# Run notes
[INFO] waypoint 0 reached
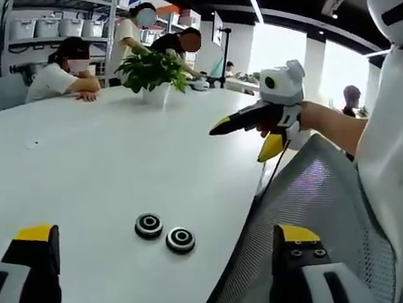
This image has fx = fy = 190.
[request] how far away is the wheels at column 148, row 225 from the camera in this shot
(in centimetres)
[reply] approximately 26.5 centimeters
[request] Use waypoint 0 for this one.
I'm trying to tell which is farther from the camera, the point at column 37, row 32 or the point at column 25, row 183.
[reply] the point at column 37, row 32
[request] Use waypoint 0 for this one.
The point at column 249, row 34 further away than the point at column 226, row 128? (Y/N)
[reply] Y
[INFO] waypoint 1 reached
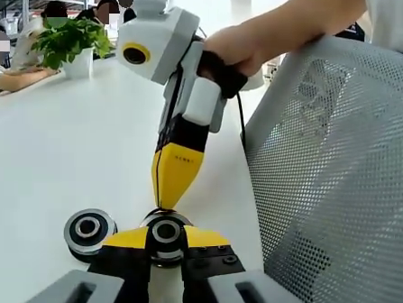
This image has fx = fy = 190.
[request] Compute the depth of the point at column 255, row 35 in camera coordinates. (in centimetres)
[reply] approximately 17.4 centimeters
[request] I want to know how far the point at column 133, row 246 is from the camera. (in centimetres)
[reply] approximately 8.1 centimeters
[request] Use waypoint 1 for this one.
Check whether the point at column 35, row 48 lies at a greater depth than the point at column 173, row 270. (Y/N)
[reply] Y
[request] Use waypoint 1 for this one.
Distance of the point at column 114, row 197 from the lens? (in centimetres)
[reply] approximately 16.6 centimeters
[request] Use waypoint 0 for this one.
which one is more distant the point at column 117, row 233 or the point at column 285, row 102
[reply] the point at column 285, row 102
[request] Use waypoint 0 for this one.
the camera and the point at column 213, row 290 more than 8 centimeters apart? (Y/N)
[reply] Y
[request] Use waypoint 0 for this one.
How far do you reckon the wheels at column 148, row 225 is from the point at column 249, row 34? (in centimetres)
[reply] approximately 607.6 centimeters
